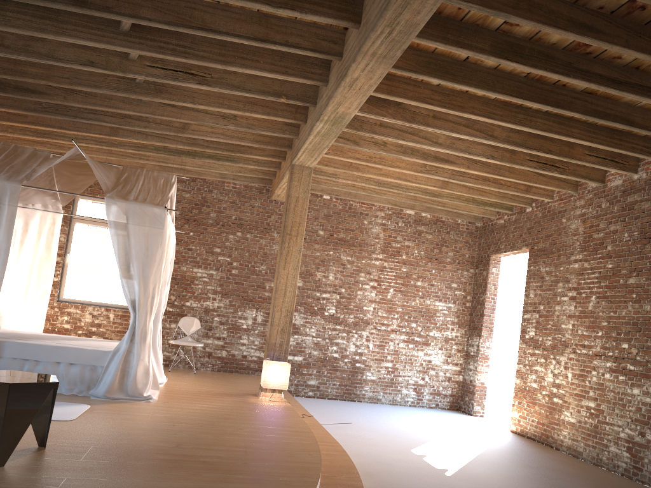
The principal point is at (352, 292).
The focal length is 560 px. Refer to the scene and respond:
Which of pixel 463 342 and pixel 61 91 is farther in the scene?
pixel 463 342

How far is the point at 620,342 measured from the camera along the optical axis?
6.96 meters

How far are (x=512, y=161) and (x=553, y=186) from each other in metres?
1.17

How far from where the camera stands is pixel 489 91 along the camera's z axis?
17.2 ft

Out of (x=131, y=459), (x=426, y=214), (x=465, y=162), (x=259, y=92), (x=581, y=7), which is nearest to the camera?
(x=131, y=459)

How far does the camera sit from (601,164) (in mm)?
6931

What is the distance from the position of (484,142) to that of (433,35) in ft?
7.60

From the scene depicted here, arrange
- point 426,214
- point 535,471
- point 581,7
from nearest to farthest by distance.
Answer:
1. point 581,7
2. point 535,471
3. point 426,214

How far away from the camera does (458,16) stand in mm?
4488

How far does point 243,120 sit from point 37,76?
2236 millimetres

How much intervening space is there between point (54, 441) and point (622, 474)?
6.02 meters

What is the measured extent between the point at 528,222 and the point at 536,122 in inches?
139

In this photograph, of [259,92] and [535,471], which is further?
[535,471]

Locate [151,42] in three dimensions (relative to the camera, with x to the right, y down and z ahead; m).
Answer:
(-1.82, -2.24, 5.04)

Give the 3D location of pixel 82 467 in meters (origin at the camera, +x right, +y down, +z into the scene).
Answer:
(-1.66, 1.07, 3.44)

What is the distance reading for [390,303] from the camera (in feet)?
34.6

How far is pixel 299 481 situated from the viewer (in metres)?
3.71

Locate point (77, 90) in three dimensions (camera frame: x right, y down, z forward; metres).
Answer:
(-3.20, -2.34, 6.50)

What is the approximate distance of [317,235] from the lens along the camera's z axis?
403 inches

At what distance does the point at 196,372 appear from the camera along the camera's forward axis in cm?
923

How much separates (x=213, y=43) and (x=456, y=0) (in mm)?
2403

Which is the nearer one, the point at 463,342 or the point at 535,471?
the point at 535,471

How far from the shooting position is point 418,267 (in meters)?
10.7
